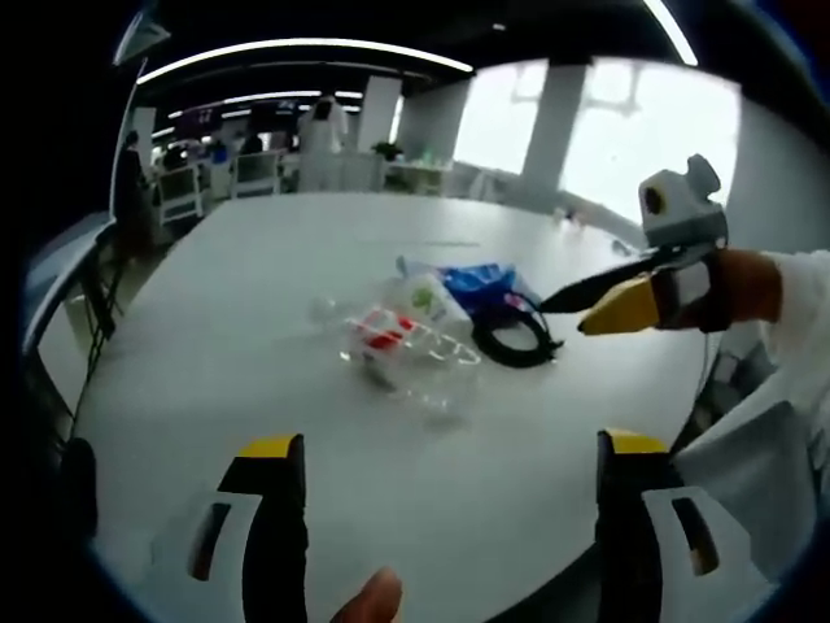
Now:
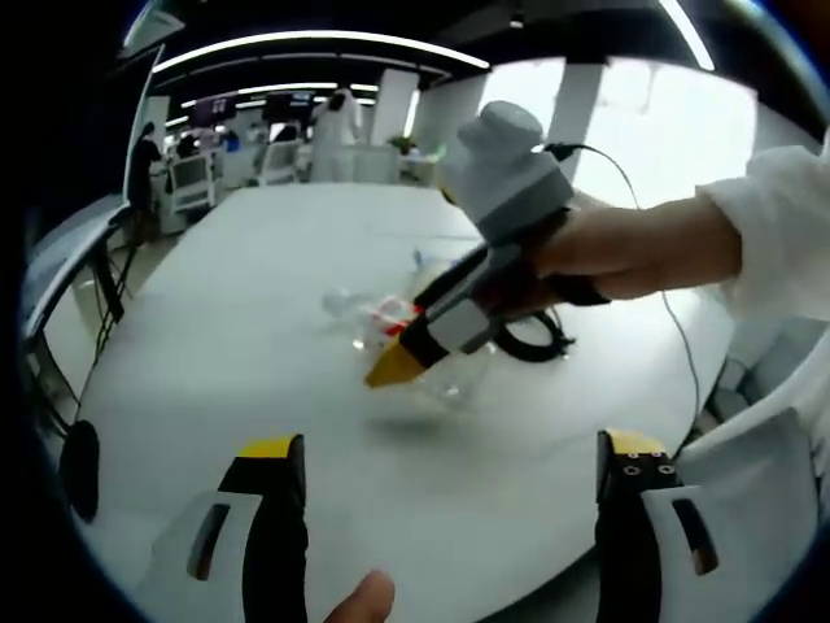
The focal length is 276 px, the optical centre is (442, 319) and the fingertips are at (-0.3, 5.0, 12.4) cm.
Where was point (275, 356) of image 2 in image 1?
[264, 367]
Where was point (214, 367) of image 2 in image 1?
[205, 379]
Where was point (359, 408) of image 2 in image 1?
[351, 414]
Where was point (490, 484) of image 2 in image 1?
[486, 489]
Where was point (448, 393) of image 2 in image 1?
[438, 400]
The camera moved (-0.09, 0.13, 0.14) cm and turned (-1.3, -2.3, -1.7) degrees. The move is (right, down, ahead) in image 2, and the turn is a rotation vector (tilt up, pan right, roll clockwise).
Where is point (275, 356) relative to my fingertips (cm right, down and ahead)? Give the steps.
Same point in image 1: (264, 367)
Lens distortion: too large to triangulate
Depth by eye ~ 23.0 cm
Right of the camera ~ -16.1 cm
Down from the camera ~ 3.5 cm
From the fingertips = (right, down, depth) - fingertips = (-16.1, 3.5, 23.0) - (-0.3, 5.0, 12.4) = (-15.8, -1.5, 10.6) cm
Between the fingers? no
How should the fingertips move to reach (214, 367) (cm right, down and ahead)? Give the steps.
Same point in image 1: (205, 379)
Lens distortion: too large to triangulate
Depth by eye ~ 19.5 cm
Right of the camera ~ -21.9 cm
Down from the camera ~ 4.6 cm
From the fingertips = (right, down, depth) - fingertips = (-21.9, 4.6, 19.5) - (-0.3, 5.0, 12.4) = (-21.6, -0.4, 7.1) cm
Between the fingers? no
